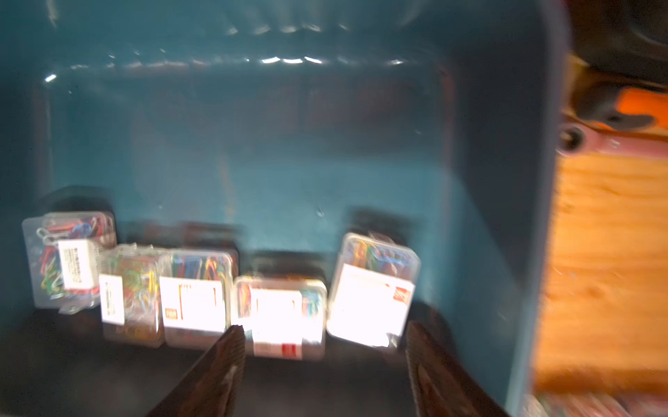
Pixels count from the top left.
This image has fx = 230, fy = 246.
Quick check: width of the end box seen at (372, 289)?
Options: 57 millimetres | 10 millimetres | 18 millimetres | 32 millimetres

57 millimetres

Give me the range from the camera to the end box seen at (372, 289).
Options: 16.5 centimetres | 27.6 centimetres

16.5 centimetres

